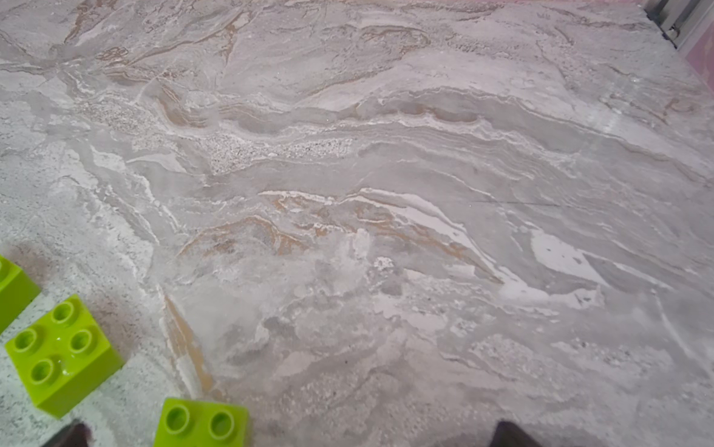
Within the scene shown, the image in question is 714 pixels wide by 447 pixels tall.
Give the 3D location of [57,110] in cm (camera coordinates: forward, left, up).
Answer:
(24.9, 20.8, 7.3)

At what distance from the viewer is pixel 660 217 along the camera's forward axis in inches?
10.11

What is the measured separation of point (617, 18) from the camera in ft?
1.26

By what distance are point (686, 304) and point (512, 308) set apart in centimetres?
8.2

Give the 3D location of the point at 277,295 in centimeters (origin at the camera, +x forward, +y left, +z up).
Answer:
(19.7, 4.0, -3.3)

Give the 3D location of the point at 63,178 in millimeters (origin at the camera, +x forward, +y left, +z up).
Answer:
(218, 177, 25)

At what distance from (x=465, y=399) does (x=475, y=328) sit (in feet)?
0.10

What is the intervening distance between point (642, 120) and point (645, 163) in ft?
0.13

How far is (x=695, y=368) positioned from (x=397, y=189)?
147 millimetres

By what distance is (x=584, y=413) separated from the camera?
0.615 feet

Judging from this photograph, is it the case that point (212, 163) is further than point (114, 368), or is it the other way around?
point (212, 163)

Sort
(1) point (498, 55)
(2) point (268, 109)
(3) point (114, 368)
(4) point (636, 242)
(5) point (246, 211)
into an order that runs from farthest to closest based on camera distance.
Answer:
(1) point (498, 55) → (2) point (268, 109) → (4) point (636, 242) → (5) point (246, 211) → (3) point (114, 368)

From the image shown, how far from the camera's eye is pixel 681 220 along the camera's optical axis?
0.846 ft

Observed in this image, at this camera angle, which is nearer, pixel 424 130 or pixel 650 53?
pixel 424 130

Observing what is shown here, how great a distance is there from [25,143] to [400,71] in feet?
0.87

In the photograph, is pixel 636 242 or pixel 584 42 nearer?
pixel 636 242

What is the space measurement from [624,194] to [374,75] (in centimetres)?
16.7

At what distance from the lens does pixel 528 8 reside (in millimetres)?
383

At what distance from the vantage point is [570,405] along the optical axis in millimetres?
189

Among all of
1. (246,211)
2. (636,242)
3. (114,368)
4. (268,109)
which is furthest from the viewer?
(268,109)

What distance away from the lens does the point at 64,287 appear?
0.18 metres

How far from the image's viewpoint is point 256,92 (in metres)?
0.28

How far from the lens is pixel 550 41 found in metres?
0.36
